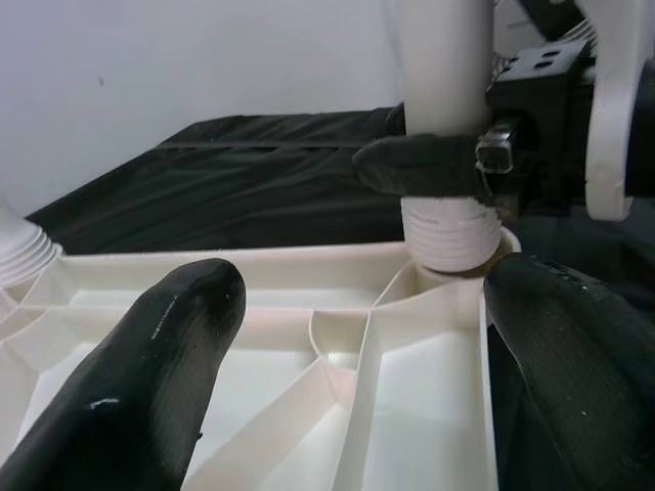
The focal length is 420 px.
Operator: Checking: how far is the surface at x=50, y=256 from my camera right now? Reply in plain English.
Robot: Relative to the camera, the surface at x=50, y=256 sits at a depth of 29.0 centimeters.
Operator: the depth at the surface at x=540, y=197? Reply in plain English.
Robot: Seen from the camera, the surface at x=540, y=197 lies at a depth of 13.7 centimeters.
Operator: Given 6.9 centimeters, is the surface at x=434, y=13 nearer the camera than that? (yes/no)
Robot: No
Operator: From this vantage point, how far off is the surface at x=480, y=84? Reply in plain English.
Robot: The distance from the camera to the surface at x=480, y=84 is 14.4 centimeters.
Operator: In this image, is the surface at x=429, y=341 over 8.8 centimeters away from the camera? (yes/no)
Robot: Yes
